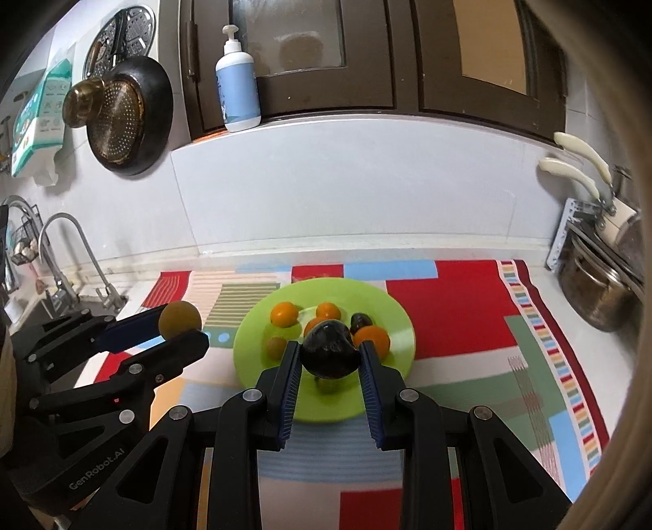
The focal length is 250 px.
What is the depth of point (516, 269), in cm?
36.8
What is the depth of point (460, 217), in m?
0.369
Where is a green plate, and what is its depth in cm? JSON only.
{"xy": [354, 297], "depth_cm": 34.9}
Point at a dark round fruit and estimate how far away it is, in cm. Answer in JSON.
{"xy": [329, 354], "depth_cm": 10.5}
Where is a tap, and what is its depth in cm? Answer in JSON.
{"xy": [118, 302], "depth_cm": 39.7}
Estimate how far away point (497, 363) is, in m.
0.249
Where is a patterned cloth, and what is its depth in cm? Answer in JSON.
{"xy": [490, 345], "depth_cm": 27.2}
